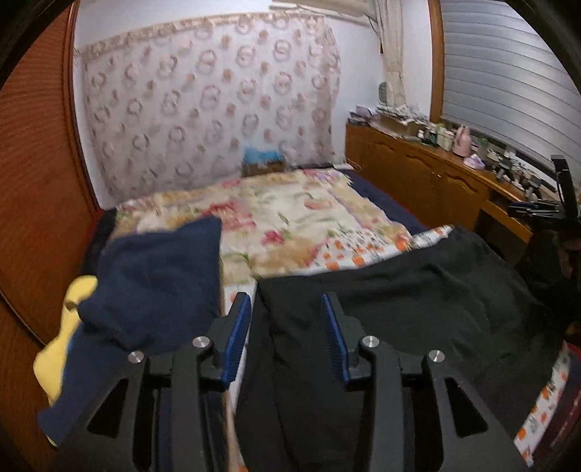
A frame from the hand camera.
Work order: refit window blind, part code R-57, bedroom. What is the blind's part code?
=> The blind's part code is R-57.
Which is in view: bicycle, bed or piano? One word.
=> Bed
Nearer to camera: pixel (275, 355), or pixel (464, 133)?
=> pixel (275, 355)
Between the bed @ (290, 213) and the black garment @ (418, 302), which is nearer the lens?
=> the black garment
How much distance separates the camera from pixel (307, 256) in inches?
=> 28.4 inches
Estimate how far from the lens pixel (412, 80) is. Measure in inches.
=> 57.5 inches
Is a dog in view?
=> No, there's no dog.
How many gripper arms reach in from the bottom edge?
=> Two arms
